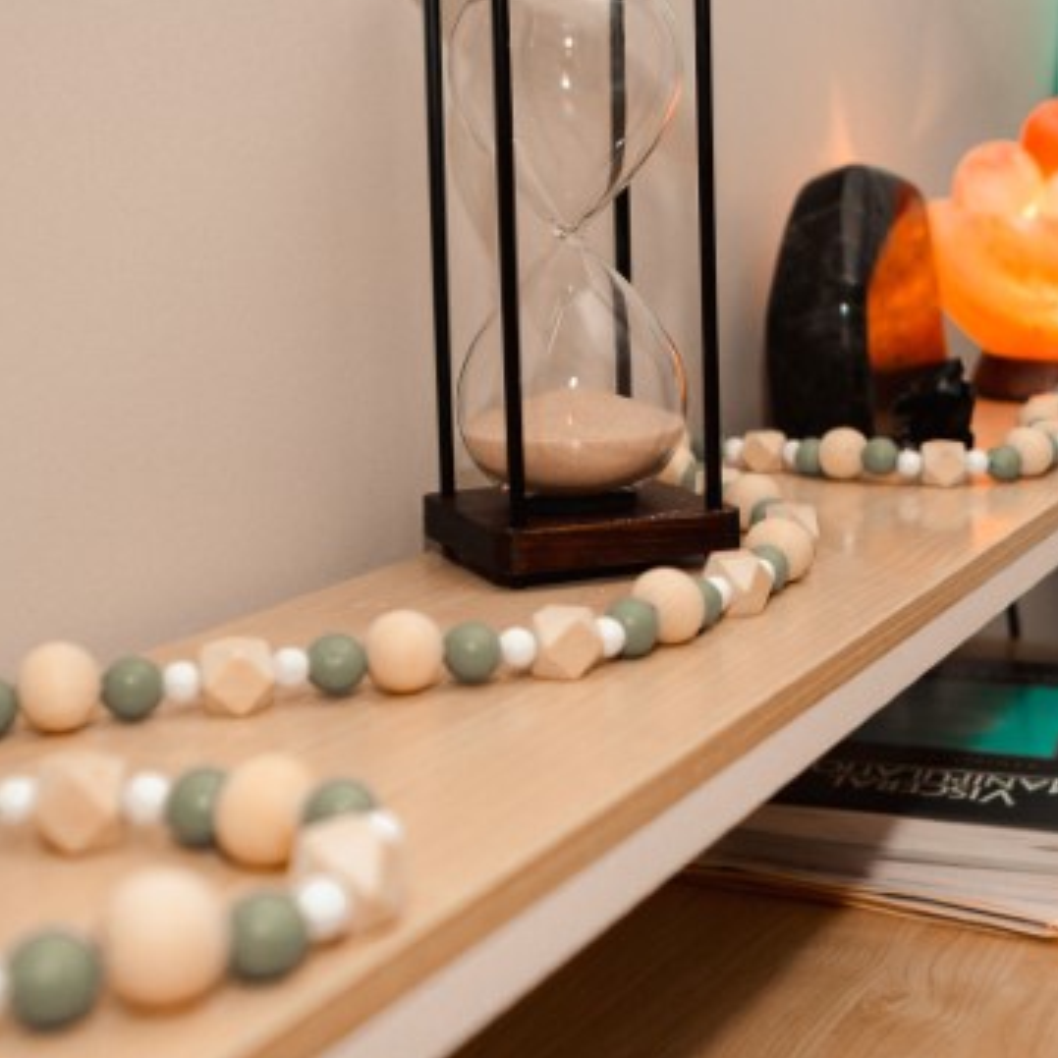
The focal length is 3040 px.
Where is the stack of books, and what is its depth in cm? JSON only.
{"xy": [991, 800], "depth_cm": 135.7}
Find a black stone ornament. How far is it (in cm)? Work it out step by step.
Position in the image: (862, 316)
Edge pixels: (841, 169), (876, 434)
Span in the image = √((876 - 841)² + (434 - 169)²) = 267 px
Real span ≈ 13.2 cm
Depth = focal length · real span / span in the image = 3040 · 13.2 / 267 = 150.3 cm
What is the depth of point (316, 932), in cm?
84.8
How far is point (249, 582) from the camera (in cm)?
121.8
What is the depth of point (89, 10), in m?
1.107
